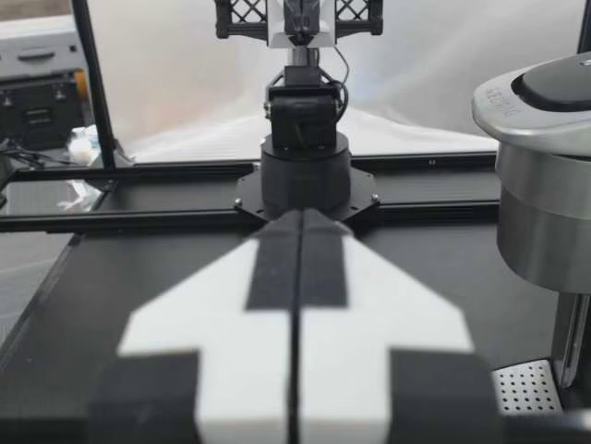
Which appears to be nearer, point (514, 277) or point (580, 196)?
point (580, 196)

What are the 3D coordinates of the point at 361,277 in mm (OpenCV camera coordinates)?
(10, 7, 82)

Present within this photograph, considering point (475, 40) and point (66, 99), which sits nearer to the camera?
point (475, 40)

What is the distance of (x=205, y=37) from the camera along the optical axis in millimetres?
948

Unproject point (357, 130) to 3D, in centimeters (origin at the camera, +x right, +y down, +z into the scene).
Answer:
(11.7, -18.0, 106.7)

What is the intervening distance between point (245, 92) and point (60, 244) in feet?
1.379

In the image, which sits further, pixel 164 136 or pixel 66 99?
pixel 66 99

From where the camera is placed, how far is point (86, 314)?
2.077ft

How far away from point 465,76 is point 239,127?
1.287 ft

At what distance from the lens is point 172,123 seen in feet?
3.331

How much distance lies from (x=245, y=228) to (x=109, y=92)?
36.4cm

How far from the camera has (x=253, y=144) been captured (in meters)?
1.014

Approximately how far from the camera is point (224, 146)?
1.017 m

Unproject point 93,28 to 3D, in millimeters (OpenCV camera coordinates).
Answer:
(-307, -311, 904)

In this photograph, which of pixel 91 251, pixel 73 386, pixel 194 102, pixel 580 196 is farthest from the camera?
pixel 194 102

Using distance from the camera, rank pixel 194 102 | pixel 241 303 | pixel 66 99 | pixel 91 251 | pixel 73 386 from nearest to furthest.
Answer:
pixel 241 303
pixel 73 386
pixel 91 251
pixel 194 102
pixel 66 99

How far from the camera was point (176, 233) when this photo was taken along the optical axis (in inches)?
30.78

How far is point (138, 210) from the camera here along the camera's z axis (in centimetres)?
80.8

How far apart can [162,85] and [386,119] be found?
396mm

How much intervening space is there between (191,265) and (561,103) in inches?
20.02

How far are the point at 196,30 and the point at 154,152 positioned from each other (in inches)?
8.48

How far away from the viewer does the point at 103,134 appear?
966mm

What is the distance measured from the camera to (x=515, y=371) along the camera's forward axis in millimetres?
482
